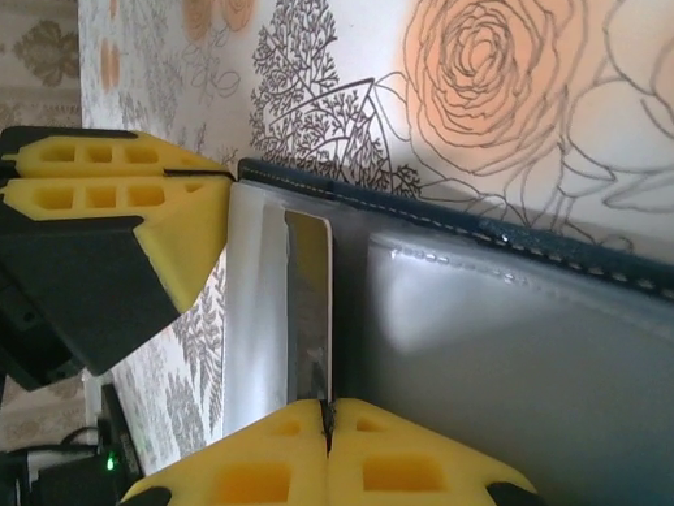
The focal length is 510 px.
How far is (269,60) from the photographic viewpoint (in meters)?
0.142

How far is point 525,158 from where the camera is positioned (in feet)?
0.251

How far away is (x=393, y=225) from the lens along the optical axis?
0.325 ft

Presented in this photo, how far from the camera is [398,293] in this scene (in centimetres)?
9.5

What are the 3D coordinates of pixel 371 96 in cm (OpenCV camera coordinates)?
(0.7, -3.3, 10.5)

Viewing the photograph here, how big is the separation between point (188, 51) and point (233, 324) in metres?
0.118

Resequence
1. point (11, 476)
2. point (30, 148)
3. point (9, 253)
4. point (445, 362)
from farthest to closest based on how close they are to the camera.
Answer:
point (11, 476) > point (30, 148) > point (9, 253) > point (445, 362)

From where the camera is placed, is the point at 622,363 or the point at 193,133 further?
the point at 193,133

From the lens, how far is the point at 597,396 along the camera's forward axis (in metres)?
0.067

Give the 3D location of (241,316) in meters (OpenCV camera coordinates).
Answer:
(-0.028, 0.019, 0.149)

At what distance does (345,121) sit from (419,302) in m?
0.047

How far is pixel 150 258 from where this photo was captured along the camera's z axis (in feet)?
0.439

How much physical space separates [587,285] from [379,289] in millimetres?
41

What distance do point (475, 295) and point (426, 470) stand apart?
0.027 metres

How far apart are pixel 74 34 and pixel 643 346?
62.6cm

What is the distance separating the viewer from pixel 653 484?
2.46 inches

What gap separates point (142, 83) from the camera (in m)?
0.271

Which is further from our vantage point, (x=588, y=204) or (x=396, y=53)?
(x=396, y=53)

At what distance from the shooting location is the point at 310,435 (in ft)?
0.254

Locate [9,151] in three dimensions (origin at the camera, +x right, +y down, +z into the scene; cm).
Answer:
(-9.4, -2.9, 14.1)

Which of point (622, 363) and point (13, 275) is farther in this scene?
point (13, 275)

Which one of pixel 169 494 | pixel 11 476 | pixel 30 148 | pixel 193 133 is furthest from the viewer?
pixel 11 476

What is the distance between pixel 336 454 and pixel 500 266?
0.036 metres
